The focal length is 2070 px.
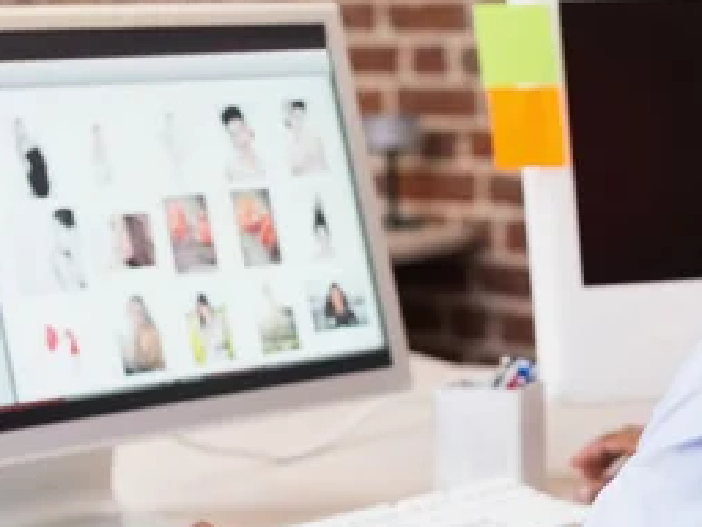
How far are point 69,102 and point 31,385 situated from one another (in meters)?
0.24

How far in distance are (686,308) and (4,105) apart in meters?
0.77

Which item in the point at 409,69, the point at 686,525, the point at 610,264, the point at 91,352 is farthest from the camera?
the point at 409,69

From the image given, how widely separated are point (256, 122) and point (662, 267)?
1.62 ft

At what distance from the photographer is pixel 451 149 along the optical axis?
4.05 metres

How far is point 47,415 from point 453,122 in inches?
94.7

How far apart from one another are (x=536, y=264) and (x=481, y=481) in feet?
1.01

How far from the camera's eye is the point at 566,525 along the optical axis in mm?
1770

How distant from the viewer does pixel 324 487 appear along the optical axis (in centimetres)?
199

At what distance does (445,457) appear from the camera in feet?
6.40

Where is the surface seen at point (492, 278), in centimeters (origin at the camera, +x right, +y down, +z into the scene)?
(27, 3, 401)

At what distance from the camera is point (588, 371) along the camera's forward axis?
211cm

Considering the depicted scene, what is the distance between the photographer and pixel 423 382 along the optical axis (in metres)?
2.54

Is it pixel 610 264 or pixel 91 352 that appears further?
pixel 610 264

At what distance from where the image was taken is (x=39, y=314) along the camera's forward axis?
5.59ft

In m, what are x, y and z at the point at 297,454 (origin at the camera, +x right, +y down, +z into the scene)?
(-0.05, 0.20, 2.13)

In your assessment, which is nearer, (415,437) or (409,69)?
(415,437)

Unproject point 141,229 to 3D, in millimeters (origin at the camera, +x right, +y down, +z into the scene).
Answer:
(-179, -29, 1775)

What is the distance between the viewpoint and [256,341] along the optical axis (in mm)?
1842

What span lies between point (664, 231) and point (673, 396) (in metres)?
1.11

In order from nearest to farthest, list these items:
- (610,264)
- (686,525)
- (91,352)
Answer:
(686,525) → (91,352) → (610,264)

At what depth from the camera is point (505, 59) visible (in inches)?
82.2

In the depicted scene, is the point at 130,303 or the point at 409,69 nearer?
the point at 130,303
